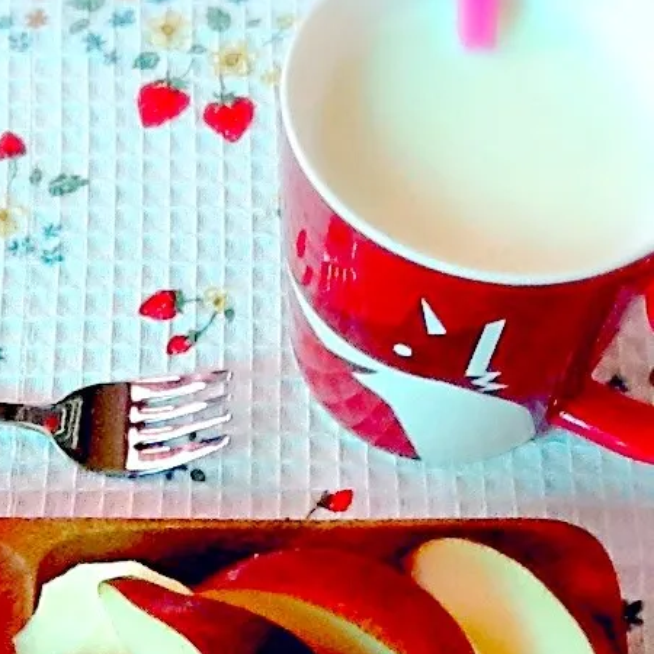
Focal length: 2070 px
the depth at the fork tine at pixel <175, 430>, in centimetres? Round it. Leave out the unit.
46
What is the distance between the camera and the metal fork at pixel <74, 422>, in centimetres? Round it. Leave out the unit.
46
